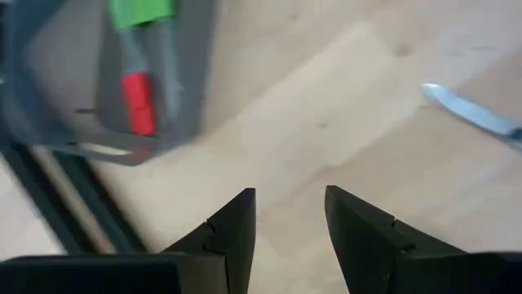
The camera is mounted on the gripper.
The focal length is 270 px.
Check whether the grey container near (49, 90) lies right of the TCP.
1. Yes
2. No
2
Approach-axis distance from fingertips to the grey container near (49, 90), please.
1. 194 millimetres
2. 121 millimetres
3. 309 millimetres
1
